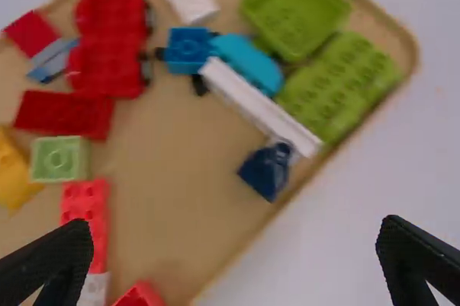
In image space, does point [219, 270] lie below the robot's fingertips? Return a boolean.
true
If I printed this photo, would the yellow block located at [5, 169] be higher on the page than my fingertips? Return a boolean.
true
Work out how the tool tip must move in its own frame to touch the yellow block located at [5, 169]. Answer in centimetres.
left: 16.7 centimetres, down: 5.0 centimetres, forward: 10.8 centimetres
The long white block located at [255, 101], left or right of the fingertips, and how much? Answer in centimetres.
right: 1.4 centimetres
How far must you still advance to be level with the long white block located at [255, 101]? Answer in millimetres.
127 millimetres
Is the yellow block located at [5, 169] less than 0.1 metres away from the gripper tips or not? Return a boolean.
false
